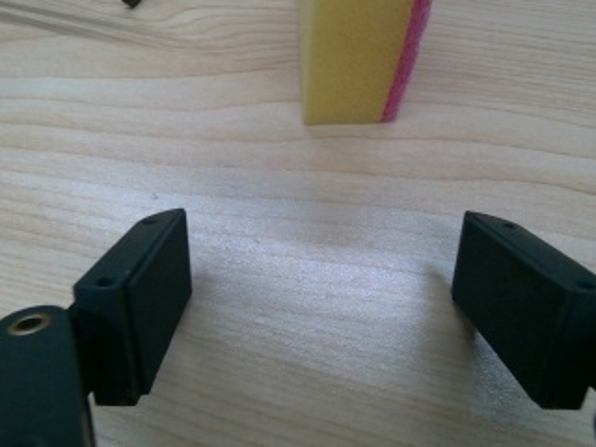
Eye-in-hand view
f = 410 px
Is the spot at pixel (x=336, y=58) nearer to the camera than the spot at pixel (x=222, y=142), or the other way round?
the spot at pixel (x=336, y=58)
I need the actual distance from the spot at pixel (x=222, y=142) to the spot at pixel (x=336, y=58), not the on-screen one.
1.7in
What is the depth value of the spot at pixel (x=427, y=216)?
4.7in
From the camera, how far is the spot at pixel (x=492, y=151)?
5.1in
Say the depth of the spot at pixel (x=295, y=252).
4.4in
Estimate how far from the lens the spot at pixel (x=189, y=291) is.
4.1in
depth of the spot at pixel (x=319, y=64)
4.3in
